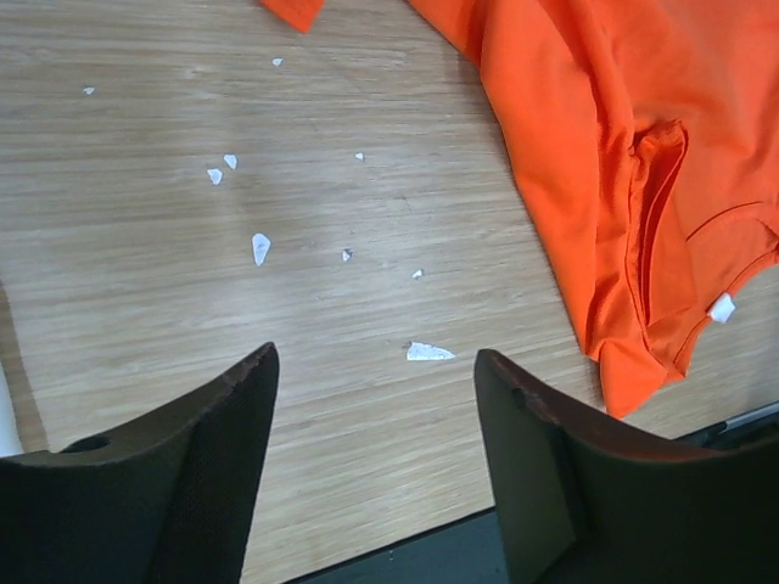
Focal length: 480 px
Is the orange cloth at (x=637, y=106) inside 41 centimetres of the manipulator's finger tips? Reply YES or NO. YES
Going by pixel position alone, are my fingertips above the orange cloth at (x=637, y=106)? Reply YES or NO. NO
